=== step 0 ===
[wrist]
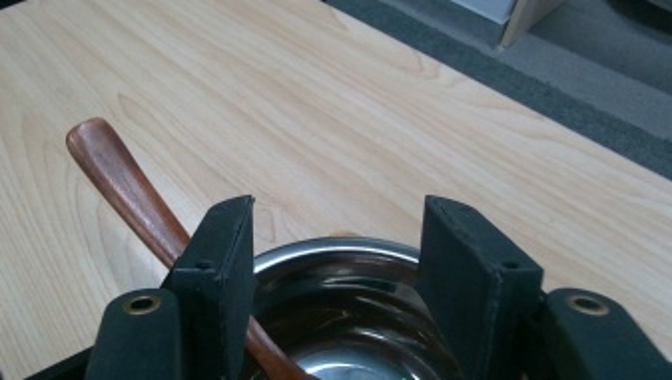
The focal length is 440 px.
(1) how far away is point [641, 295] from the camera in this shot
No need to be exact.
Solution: Roughly 215 millimeters
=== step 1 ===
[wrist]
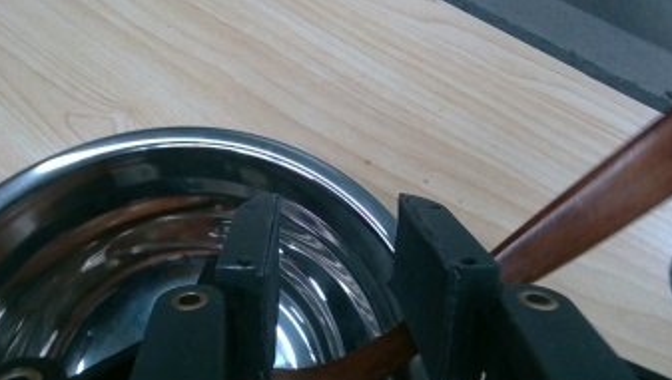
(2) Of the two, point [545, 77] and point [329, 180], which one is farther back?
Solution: Point [545, 77]
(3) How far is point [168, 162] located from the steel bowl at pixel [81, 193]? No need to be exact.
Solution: Roughly 25 millimeters
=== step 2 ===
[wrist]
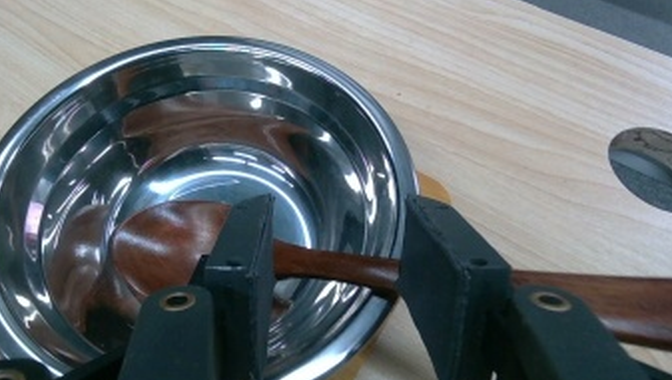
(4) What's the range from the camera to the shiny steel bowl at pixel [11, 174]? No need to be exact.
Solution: Roughly 128 millimeters
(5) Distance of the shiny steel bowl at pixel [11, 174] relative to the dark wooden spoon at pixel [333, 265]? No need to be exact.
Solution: Roughly 106 millimeters
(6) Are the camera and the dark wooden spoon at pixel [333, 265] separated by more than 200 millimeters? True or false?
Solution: False
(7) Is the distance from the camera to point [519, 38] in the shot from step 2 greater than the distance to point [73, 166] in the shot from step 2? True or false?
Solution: True
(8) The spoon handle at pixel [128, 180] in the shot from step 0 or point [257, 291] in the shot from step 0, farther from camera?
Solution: Point [257, 291] in the shot from step 0
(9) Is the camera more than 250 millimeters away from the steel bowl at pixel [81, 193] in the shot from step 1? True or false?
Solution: False
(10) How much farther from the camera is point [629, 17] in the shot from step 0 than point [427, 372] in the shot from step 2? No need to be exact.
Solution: 1375 millimeters
